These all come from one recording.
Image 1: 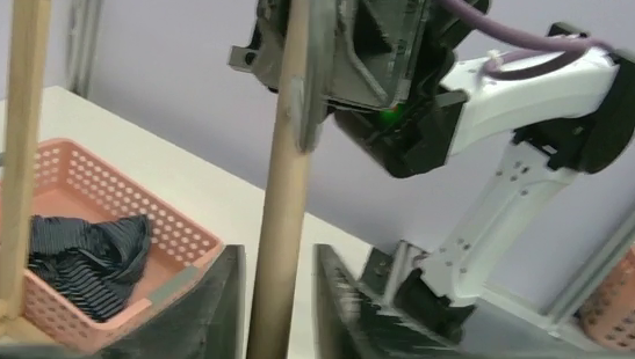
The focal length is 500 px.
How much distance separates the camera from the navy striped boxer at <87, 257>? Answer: 56.1 cm.
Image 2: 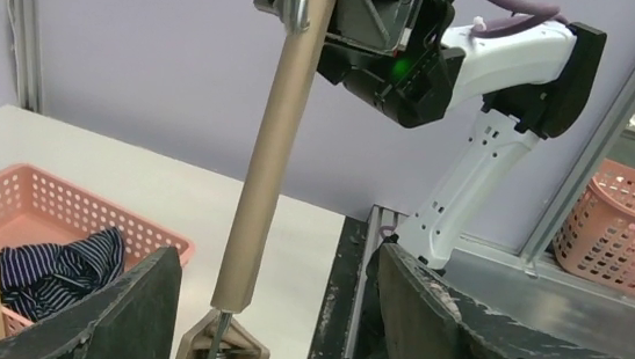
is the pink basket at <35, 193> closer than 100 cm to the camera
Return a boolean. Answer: True
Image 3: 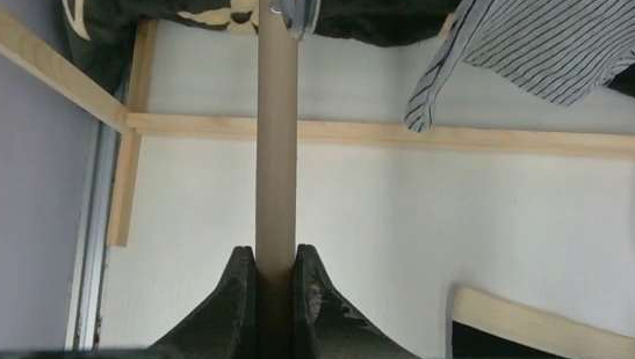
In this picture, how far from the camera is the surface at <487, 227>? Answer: 53.0 cm.
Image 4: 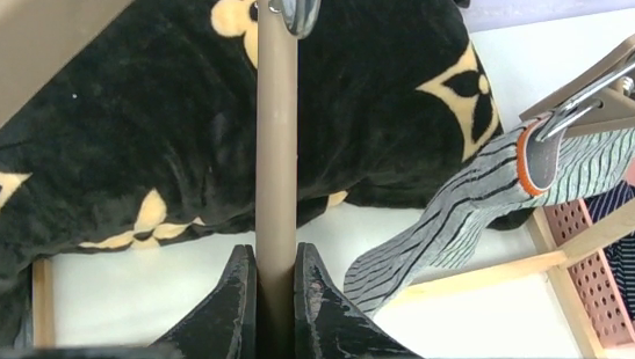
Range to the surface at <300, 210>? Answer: 59.3 cm.
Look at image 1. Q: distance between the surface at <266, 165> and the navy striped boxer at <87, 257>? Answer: 46.5 cm.
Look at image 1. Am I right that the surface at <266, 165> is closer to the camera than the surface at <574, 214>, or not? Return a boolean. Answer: False
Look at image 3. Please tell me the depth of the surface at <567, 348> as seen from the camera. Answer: 50.2 cm.
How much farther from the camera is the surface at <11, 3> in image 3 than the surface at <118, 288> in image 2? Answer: 36.1 cm.
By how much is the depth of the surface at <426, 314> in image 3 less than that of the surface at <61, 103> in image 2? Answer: 48.4 cm.
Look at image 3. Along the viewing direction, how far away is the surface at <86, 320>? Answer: 54.1 cm.
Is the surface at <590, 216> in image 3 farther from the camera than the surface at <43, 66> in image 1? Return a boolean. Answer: True
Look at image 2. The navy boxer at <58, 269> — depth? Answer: 57.0 cm.
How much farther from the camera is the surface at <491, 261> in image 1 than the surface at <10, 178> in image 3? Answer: 9.5 cm.
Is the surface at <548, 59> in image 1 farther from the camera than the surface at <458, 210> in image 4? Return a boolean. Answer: True
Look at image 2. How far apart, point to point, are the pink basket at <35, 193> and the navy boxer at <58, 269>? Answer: 17.8 cm.
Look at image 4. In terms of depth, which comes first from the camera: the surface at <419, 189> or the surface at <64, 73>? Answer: The surface at <64, 73>.
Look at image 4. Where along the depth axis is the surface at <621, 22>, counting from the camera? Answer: 84.4 cm.
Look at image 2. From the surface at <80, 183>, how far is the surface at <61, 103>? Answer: 28.8 cm.
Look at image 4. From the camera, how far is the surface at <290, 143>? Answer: 13.6 cm.
